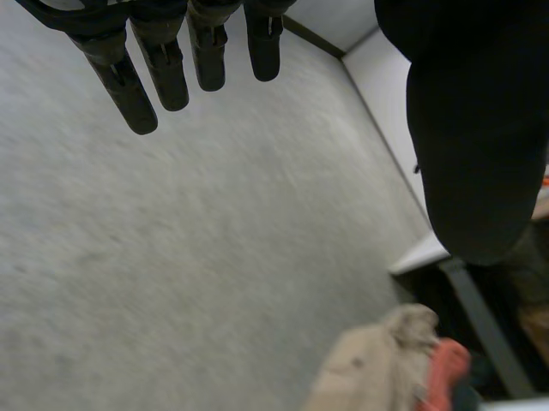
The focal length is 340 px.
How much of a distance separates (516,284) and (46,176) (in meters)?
1.866

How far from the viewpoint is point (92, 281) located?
2.171 ft

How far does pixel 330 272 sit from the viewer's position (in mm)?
1291

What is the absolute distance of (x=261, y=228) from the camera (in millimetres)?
1112

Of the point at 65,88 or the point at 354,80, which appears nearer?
the point at 65,88

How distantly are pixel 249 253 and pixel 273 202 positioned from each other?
0.875ft

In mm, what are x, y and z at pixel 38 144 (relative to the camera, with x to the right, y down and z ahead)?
(-500, -136, 703)

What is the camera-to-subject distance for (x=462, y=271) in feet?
4.793

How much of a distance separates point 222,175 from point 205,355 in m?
0.550

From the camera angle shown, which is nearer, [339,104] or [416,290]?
[416,290]

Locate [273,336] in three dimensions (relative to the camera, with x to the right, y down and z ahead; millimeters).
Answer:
(-6, 359, 943)

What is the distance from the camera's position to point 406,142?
8.200 feet

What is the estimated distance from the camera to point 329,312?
1183 mm

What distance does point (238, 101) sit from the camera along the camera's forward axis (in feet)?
4.466

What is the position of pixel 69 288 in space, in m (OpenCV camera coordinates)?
(-0.388, 0.150, 0.628)

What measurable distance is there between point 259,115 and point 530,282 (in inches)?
56.78

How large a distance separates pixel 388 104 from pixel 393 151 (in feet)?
1.206

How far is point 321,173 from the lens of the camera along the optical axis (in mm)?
1607

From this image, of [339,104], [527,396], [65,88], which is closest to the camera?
[65,88]

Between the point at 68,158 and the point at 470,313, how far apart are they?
5.227 ft

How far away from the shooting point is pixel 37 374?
0.540 meters

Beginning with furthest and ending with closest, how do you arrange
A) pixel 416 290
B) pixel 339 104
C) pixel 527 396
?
pixel 339 104 > pixel 416 290 > pixel 527 396

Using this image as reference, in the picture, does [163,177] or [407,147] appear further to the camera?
[407,147]
